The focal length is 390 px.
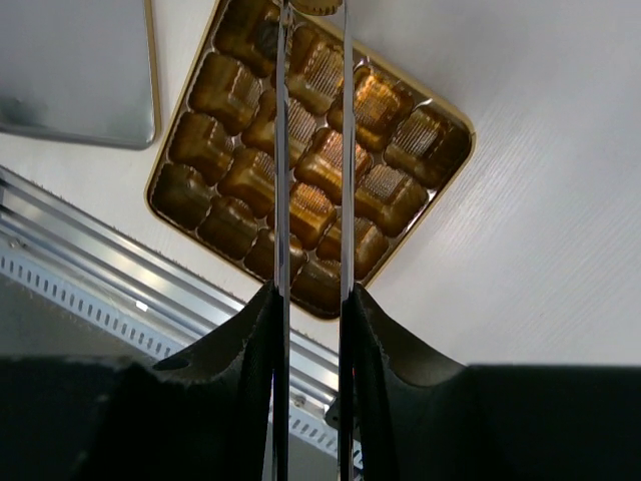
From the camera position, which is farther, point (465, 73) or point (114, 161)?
point (114, 161)

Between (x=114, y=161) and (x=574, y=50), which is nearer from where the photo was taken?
(x=574, y=50)

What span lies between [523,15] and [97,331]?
0.500 meters

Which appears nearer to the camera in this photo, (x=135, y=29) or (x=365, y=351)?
(x=365, y=351)

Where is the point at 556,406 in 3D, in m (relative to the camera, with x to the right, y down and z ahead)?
(0.019, 0.013, 0.031)

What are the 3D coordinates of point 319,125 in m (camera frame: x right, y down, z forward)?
(-0.001, -0.083, 0.285)

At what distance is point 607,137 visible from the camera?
267 millimetres

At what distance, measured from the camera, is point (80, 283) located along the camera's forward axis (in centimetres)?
42.2

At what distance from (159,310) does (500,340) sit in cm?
33.8

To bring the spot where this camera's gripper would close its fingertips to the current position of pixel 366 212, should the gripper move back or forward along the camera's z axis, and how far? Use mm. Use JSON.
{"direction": "forward", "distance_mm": 149}

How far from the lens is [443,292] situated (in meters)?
0.339

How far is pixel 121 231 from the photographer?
38.7 cm

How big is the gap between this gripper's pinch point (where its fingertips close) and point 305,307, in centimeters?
16.5

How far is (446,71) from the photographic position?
271 mm

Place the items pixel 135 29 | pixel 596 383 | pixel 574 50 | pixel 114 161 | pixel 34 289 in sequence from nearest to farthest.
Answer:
pixel 596 383 < pixel 574 50 < pixel 135 29 < pixel 114 161 < pixel 34 289

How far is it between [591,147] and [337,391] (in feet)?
1.028

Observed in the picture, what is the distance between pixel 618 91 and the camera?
0.836 feet

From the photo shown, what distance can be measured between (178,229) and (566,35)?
0.299 metres

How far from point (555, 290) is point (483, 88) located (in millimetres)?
172

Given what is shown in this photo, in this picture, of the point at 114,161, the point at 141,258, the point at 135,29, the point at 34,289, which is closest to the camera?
the point at 135,29

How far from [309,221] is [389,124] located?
0.092 metres

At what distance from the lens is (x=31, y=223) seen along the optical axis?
0.404 meters

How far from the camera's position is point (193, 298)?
15.71 inches

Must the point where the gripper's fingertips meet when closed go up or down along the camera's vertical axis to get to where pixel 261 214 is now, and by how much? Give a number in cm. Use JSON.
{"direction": "up", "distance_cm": 3.8}

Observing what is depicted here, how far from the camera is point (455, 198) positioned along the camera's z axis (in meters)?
0.305

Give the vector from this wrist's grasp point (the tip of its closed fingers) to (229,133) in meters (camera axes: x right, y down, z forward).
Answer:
(-0.061, -0.092, 0.123)

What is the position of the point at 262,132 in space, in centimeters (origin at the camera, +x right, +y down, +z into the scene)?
(-4.4, -8.0, 29.3)
